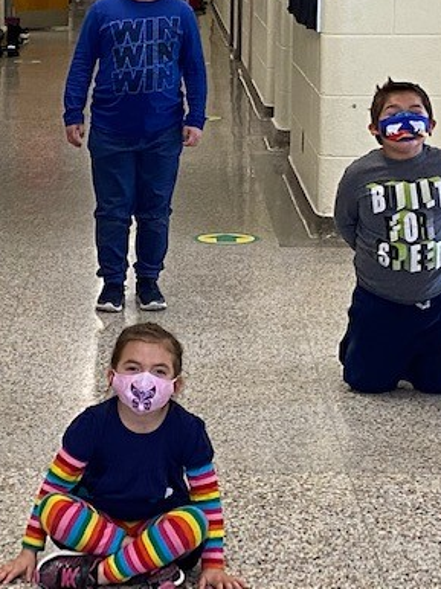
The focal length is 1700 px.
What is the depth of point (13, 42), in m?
16.219
